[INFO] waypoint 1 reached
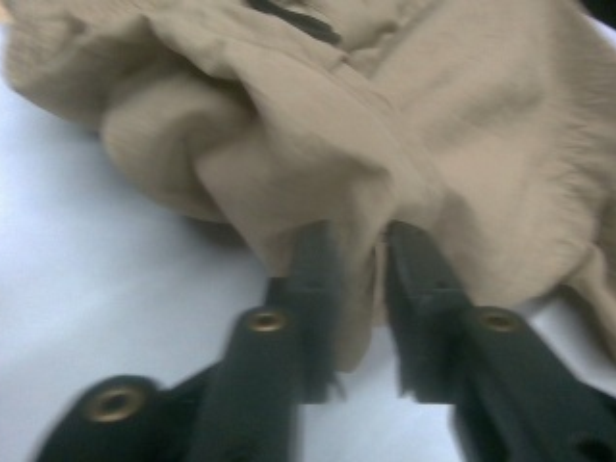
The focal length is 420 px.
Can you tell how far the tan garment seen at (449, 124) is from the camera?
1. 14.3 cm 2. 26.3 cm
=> 1. 14.3 cm
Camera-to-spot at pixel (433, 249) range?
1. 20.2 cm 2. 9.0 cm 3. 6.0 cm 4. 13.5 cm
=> 2. 9.0 cm
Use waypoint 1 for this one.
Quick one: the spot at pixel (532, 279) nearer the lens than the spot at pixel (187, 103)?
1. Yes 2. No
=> 2. No
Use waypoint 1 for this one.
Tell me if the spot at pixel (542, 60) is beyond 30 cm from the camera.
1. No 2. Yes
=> 1. No
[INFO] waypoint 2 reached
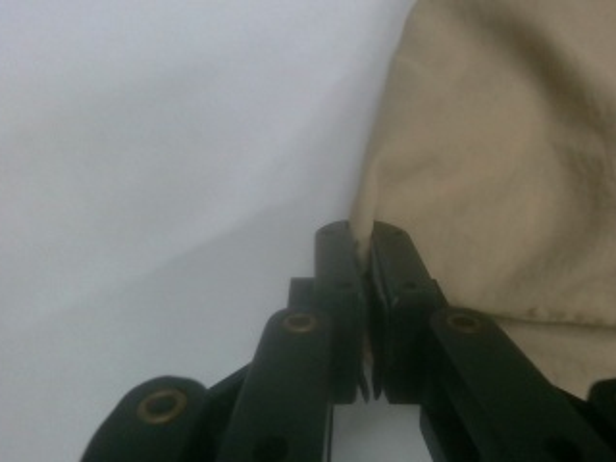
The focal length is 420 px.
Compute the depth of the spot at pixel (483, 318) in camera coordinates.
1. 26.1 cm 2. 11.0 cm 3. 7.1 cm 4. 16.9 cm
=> 3. 7.1 cm
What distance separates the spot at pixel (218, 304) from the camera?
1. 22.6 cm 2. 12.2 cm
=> 2. 12.2 cm
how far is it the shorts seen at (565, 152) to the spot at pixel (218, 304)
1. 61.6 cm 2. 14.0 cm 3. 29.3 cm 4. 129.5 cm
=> 2. 14.0 cm
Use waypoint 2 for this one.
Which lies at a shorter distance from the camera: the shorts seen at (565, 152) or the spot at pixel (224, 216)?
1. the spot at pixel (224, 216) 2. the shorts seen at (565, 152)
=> 1. the spot at pixel (224, 216)
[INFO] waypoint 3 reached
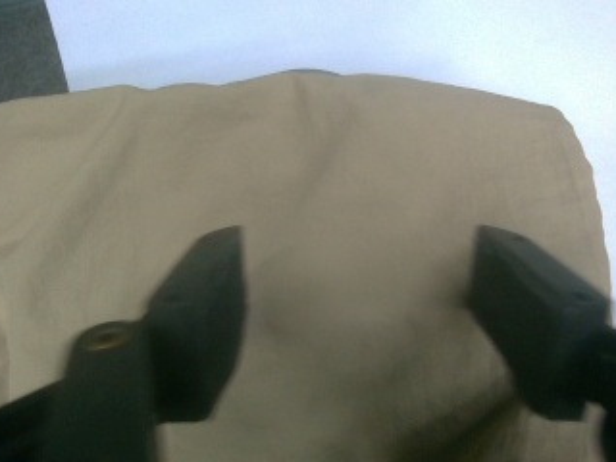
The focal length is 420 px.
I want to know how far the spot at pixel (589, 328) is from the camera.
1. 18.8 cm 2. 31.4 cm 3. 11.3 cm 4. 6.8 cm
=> 4. 6.8 cm
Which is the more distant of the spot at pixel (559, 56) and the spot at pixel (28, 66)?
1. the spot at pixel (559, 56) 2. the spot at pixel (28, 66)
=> 2. the spot at pixel (28, 66)
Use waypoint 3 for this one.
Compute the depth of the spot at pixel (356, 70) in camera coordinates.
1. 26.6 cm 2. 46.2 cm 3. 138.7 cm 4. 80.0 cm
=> 1. 26.6 cm
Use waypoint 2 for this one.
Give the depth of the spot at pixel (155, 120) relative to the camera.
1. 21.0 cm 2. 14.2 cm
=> 2. 14.2 cm
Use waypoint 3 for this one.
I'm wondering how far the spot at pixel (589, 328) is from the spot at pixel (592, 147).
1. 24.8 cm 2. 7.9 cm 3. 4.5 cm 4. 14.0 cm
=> 1. 24.8 cm
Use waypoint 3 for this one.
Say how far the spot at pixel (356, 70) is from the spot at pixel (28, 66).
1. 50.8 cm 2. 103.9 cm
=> 2. 103.9 cm
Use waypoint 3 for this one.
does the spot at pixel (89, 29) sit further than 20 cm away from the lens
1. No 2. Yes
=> 2. Yes
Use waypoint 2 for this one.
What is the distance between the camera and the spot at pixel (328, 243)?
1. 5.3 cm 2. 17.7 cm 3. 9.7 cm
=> 3. 9.7 cm
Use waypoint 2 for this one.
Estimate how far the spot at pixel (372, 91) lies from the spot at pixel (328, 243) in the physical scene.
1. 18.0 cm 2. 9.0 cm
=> 2. 9.0 cm
